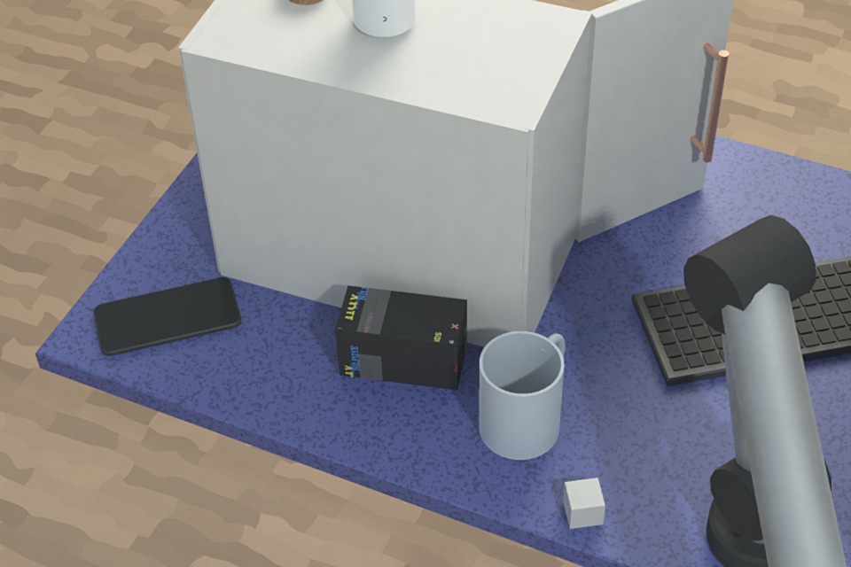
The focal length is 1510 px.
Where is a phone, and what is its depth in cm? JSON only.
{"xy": [167, 316], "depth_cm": 172.2}
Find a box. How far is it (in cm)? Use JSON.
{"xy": [402, 337], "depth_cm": 160.2}
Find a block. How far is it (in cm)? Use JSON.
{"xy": [583, 503], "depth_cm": 150.7}
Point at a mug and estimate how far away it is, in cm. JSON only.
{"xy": [521, 373], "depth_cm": 161.2}
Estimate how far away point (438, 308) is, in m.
1.628
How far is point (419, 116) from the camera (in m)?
1.473
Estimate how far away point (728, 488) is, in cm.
143.3
